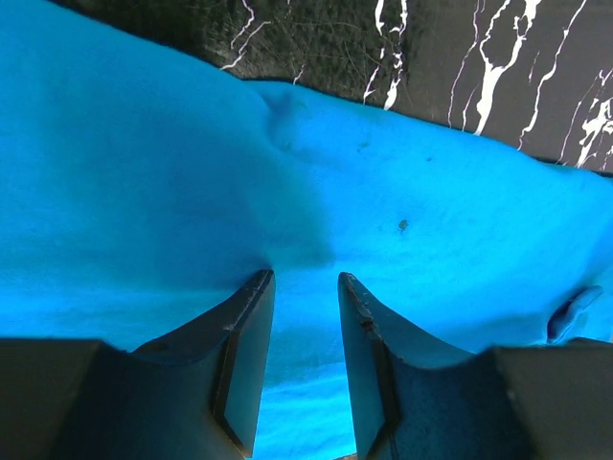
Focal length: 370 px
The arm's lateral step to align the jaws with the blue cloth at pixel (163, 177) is 1.7 inches to the left.
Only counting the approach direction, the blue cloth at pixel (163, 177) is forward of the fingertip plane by 0.2 inches.
